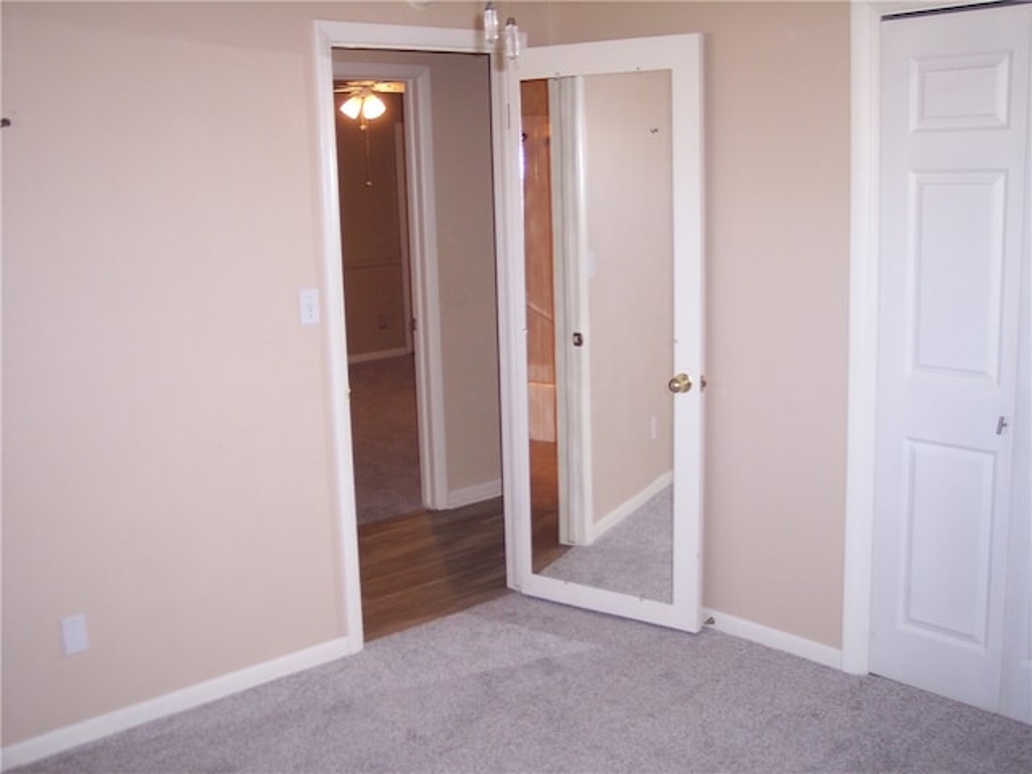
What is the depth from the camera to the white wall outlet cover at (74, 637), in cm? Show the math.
Opposite edges: (74, 615), (74, 654)
Actual span parallel to the image plane ≈ 11.2 cm
Span in the image = 654 - 615 = 39 px
Focal length ≈ 1090 px
Depth = focal length · actual span / span in the image = 1090 · 11.2 / 39 = 313.0 cm
